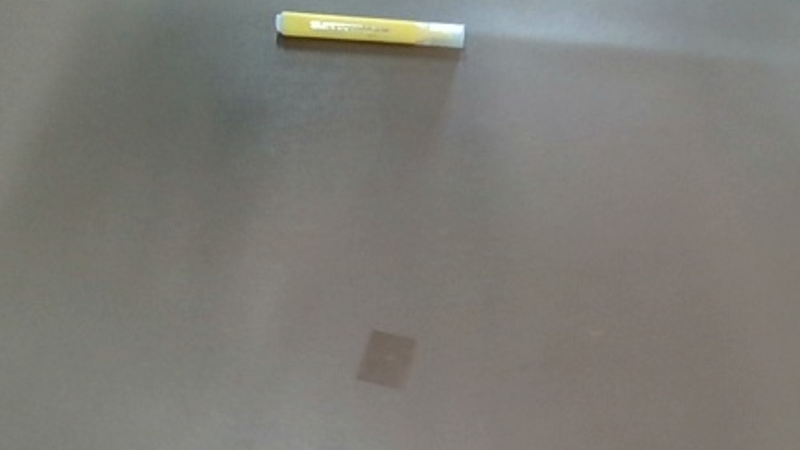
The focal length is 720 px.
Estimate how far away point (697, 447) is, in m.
0.373
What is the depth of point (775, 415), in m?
0.391
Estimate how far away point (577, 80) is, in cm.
54.3
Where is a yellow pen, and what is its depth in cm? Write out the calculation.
Location: (294, 24)
Endpoints: (275, 23), (463, 35)
Size in the image = √((463 − 275)² + (35 − 23)²) = 188 px
Real size ≈ 13.7 cm
Distance from the camera = focal length × real size / size in the image = 720 × 13.7 / 188 = 52.5 cm
